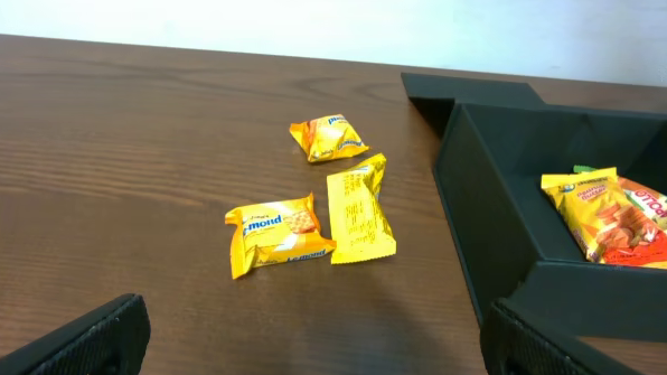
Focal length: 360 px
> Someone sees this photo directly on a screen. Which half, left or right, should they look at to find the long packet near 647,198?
right
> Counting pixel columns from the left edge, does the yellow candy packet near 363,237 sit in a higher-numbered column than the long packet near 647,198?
no
